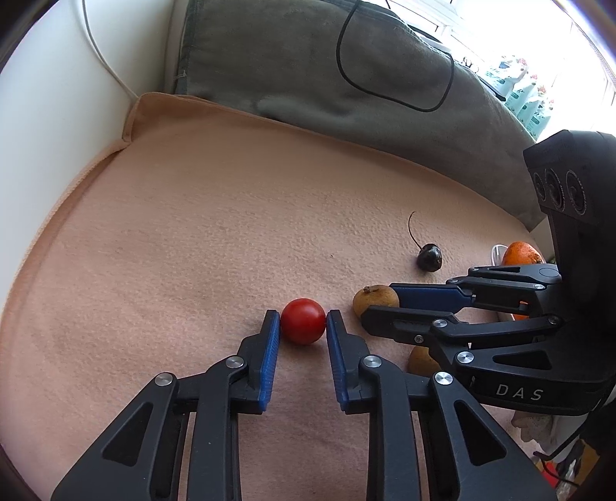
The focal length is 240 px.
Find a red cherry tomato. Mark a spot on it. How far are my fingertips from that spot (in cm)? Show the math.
Where the fingertips would meet: pixel (303, 318), depth: about 13.1 cm
Red cherry tomato: pixel (302, 319), depth: about 11.6 cm
Forward = object depth - fingertip depth = 11.6 - 13.1 = -1.5 cm
Right of the fingertips: about 0.0 cm
Down from the fingertips: about -0.3 cm
Distance = sqrt(forward^2 + right^2 + down^2) = sqrt((-1.5)^2 + 0.0^2 + (-0.3)^2) = 1.5 cm
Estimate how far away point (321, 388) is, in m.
0.11
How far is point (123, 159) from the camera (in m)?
0.17
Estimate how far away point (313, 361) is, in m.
0.12
